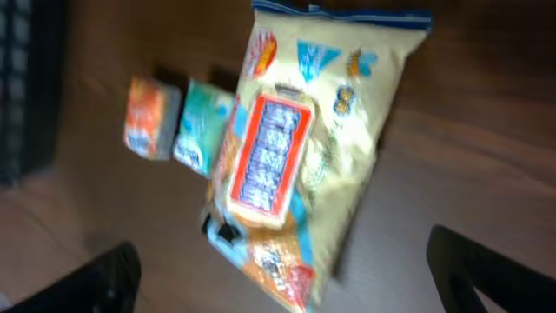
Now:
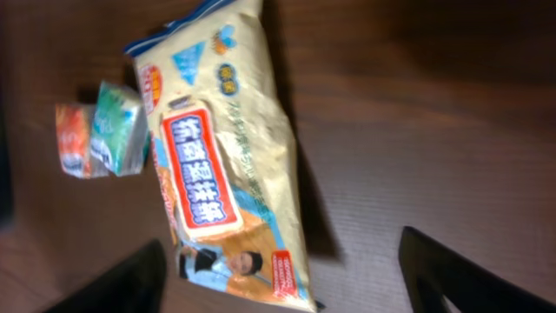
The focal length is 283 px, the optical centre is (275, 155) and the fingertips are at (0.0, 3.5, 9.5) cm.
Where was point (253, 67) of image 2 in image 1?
[373, 106]
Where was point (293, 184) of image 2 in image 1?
[346, 217]
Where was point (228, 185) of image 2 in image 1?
[291, 187]
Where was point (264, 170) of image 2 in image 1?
[328, 192]
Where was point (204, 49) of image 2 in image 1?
[336, 59]
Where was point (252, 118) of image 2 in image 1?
[346, 144]
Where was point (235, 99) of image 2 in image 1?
[341, 121]
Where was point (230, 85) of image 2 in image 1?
[343, 106]
